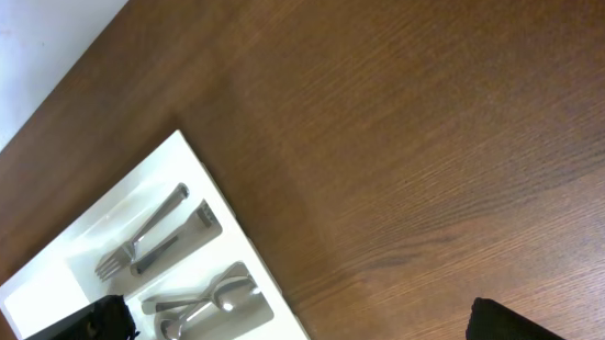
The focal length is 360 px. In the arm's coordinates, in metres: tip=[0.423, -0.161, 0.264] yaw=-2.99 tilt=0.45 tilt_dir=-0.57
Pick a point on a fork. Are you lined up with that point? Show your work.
Fork: pixel (122, 257)
Spot straight below the gripper: (393, 185)
Gap right in the image ≈ -0.345 m
Gap up in the image ≈ -0.114 m
Image right, in the arm's axes = (cos(yaw), sin(yaw)) = (cos(-2.99), sin(-2.99)) = (-0.989, -0.151)
Image up, in the arm's axes = (-sin(yaw), cos(yaw)) = (0.151, -0.989)
Move = gap right × image right + gap up × image up = -0.345 × (-0.989, -0.151) + (-0.114) × (0.151, -0.989) = (0.324, 0.165) m
Target = tip + move = (0.423, -0.161) + (0.324, 0.165) = (0.747, 0.004) m
Length of the move = √(0.324² + 0.165²) = 0.364 m
Lined up (within 0.02 m)? 0.364 ≥ 0.02, so no
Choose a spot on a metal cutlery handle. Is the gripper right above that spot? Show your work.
Metal cutlery handle: pixel (179, 195)
Spot straight below the gripper: (393, 185)
Gap right in the image ≈ -0.248 m
Gap up in the image ≈ -0.025 m
Image right, in the arm's axes = (cos(yaw), sin(yaw)) = (cos(-2.99), sin(-2.99)) = (-0.989, -0.151)
Image up, in the arm's axes = (-sin(yaw), cos(yaw)) = (0.151, -0.989)
Move = gap right × image right + gap up × image up = -0.248 × (-0.989, -0.151) + (-0.025) × (0.151, -0.989) = (0.241, 0.062) m
Target = tip + move = (0.423, -0.161) + (0.241, 0.062) = (0.664, -0.099) m
Length of the move = √(0.241² + 0.062²) = 0.249 m
Lined up (within 0.02 m)? 0.249 ≥ 0.02, so no
